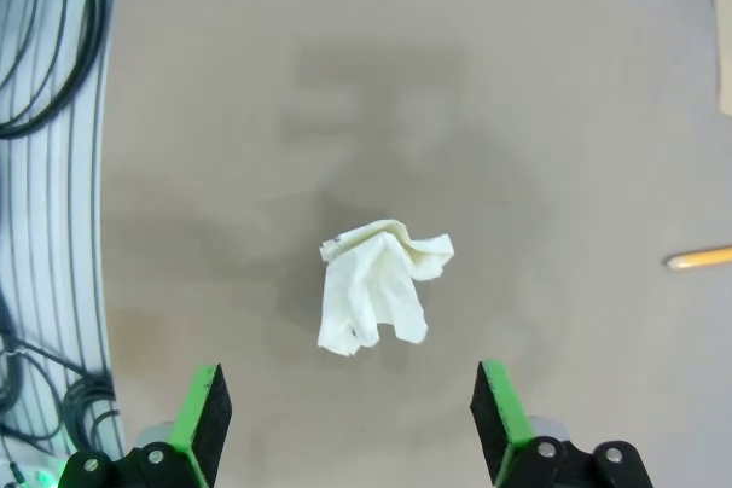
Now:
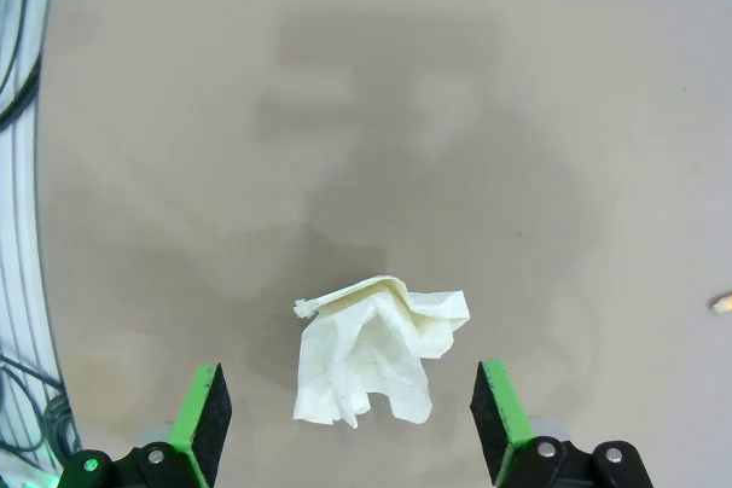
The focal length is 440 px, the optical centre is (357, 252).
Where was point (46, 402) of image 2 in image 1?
[66, 388]
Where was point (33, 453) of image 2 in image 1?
[48, 441]
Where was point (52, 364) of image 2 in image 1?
[75, 348]
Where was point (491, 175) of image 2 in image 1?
[465, 151]
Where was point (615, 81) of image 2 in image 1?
[561, 78]
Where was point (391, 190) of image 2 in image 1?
[390, 162]
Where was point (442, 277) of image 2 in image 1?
[431, 230]
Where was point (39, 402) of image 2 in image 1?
[59, 388]
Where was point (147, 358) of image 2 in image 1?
[189, 306]
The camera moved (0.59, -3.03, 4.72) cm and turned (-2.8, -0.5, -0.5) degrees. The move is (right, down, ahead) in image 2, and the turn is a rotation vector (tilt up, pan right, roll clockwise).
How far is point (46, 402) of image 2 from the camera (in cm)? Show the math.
Same point in image 1: (66, 388)
Lens distortion: too large to triangulate
Estimated depth ~ 36.4 cm
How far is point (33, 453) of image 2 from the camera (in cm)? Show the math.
Same point in image 1: (48, 441)
Lens distortion: too large to triangulate
Estimated depth ~ 39.5 cm
